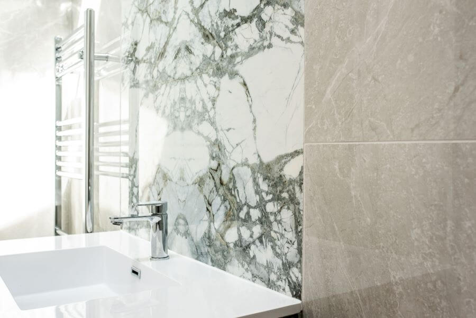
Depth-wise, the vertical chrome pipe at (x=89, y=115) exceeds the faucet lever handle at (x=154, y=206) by 1.7 ft.
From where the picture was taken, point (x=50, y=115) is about 8.7 ft away.
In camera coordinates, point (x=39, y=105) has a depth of 8.6 ft.
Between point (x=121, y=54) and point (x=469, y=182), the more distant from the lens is point (x=121, y=54).
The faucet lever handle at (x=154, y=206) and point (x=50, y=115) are 3.6 ft apart.
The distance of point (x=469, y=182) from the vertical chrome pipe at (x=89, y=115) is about 4.7 ft.
